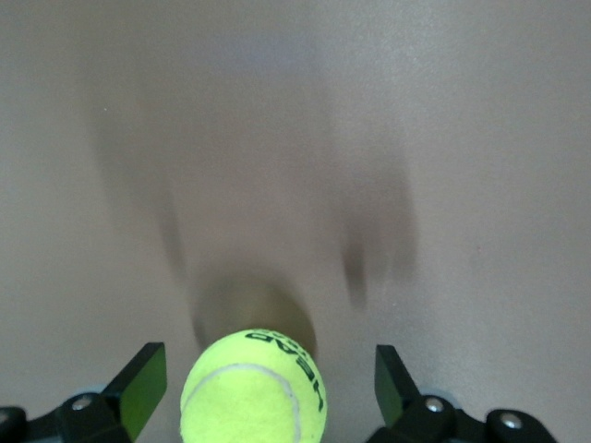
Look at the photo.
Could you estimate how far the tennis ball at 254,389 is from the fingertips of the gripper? It measures 2.9 centimeters.
